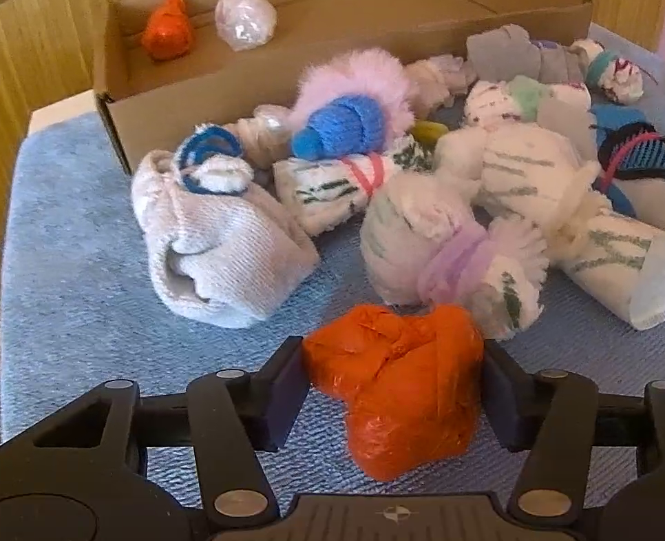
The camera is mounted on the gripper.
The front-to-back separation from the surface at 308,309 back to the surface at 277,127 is 3.4 cm.
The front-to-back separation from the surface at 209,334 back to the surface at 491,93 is 5.1 cm.
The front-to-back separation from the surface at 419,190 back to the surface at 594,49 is 10.0 cm.
